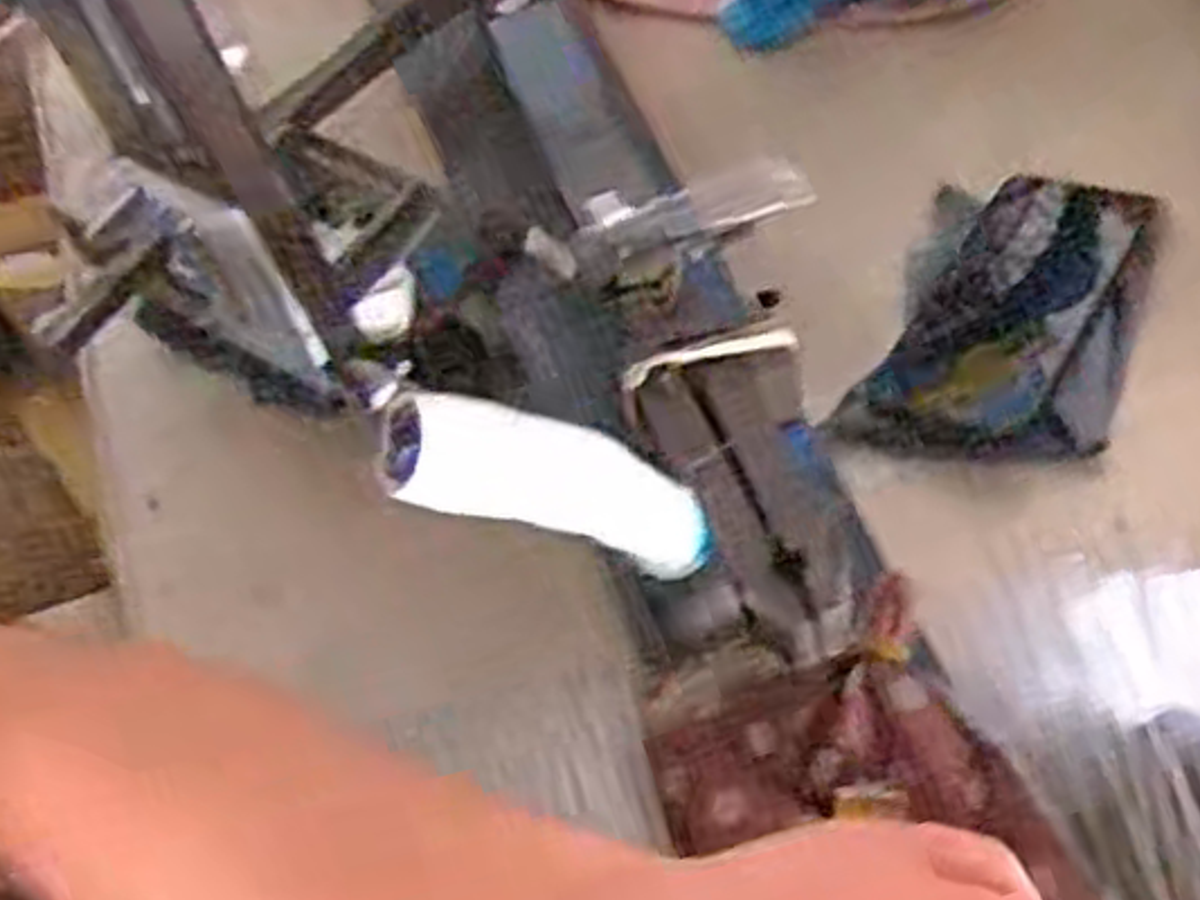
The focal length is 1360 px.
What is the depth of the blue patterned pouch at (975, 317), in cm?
62.8
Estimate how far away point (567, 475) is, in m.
0.329
